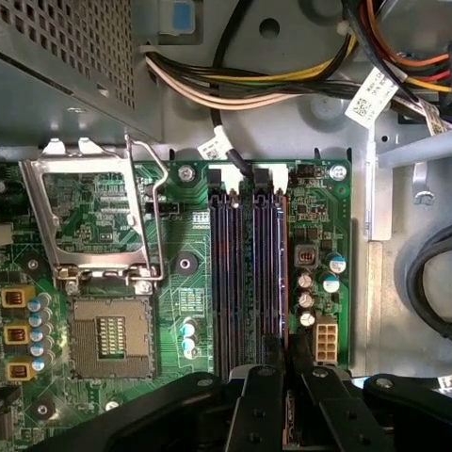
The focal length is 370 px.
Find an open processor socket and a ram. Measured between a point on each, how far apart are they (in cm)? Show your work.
Open processor socket: pixel (109, 334), depth ~ 18.3 cm
Ram: pixel (280, 283), depth ~ 16.8 cm
Offset across the image ~ 8.8 cm
Depth offset = 18.3 - 16.8 = 1.5 cm
Straight-line distance = sqrt(offset across the image**2 + depth offset**2) = sqrt(8.8**2 + 1.5**2) = 8.9 cm
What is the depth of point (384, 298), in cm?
19.7
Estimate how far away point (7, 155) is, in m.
0.182
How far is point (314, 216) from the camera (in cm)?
17.9
